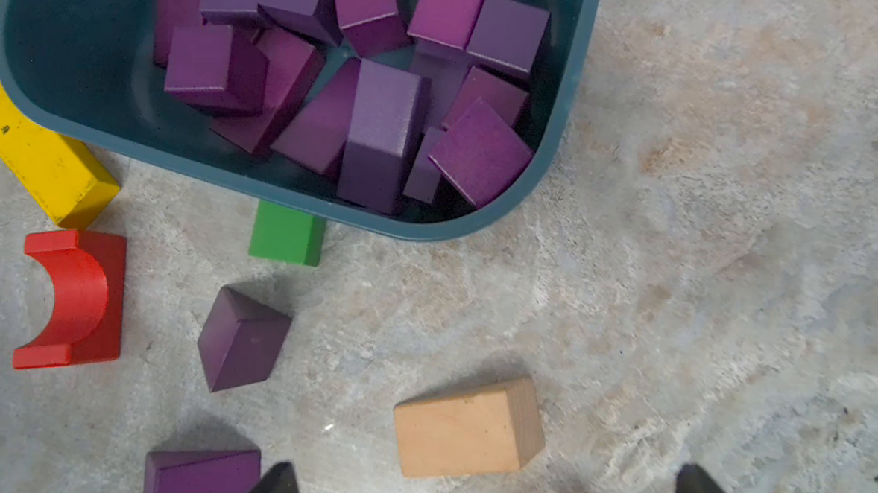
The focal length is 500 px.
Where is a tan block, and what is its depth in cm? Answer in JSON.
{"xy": [466, 433], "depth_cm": 20.8}
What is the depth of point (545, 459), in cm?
21.9
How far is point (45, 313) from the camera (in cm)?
25.4
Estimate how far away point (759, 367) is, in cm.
21.7
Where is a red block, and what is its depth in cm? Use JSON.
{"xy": [84, 256], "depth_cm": 23.6}
